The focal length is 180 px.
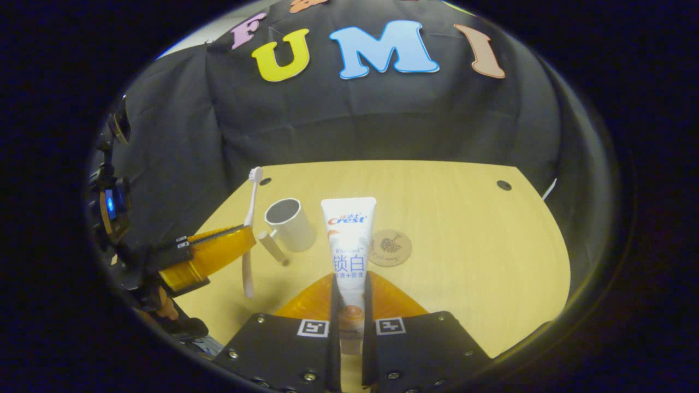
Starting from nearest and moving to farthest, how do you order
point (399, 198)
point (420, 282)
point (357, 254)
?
point (357, 254) < point (420, 282) < point (399, 198)

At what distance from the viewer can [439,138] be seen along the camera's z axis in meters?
0.52

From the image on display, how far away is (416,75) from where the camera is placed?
0.39 metres

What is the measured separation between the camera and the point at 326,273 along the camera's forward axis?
288 mm

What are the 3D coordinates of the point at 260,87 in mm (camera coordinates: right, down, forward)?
(-405, -585, 547)

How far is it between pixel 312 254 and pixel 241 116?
2.795ft

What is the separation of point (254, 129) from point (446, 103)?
0.84m

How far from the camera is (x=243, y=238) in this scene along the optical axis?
154 millimetres

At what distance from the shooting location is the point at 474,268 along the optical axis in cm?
23.4

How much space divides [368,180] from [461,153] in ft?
1.20

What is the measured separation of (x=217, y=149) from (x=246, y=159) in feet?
0.64

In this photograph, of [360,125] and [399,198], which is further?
[360,125]

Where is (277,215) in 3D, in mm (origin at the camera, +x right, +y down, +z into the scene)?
(-145, 31, 326)

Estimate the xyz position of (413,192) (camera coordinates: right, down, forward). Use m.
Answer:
(0.164, -0.027, 0.436)

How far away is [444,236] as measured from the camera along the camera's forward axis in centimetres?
30.8

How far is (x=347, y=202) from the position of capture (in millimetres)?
129

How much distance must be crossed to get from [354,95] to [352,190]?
0.39m

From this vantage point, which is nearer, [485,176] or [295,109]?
[485,176]

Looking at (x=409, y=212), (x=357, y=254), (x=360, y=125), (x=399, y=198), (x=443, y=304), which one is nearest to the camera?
(x=357, y=254)

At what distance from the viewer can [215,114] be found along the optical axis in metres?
0.67

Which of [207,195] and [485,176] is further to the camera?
[207,195]

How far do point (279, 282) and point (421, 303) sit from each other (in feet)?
0.83

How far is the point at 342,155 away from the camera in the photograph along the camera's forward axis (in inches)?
27.28
